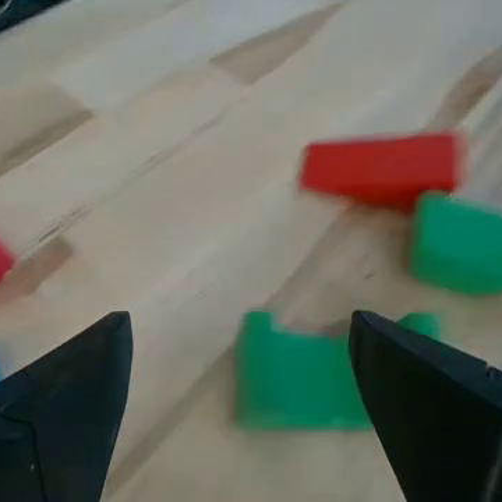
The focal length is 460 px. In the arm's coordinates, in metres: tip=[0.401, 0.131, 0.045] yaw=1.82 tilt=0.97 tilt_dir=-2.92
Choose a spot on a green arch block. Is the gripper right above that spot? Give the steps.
Green arch block: pixel (300, 377)
Going straight down, the gripper lands at: (228, 398)
Gap right in the image ≈ 0.021 m
Gap up in the image ≈ 0.003 m
Image right, in the arm's axes = (cos(yaw), sin(yaw)) = (cos(1.82), sin(1.82)) = (-0.247, 0.969)
Image up, in the arm's axes = (-sin(yaw), cos(yaw)) = (-0.969, -0.247)
Move = gap right × image right + gap up × image up = 0.021 × (-0.247, 0.969) + 0.003 × (-0.969, -0.247) = (-0.008, 0.020) m
Goal = tip + move = (0.401, 0.131) + (-0.008, 0.020) = (0.393, 0.151) m
Length of the move = √((-0.008)² + 0.020²) = 0.022 m
Lined up (within 0.02 m)? 0.022 ≥ 0.02, so no
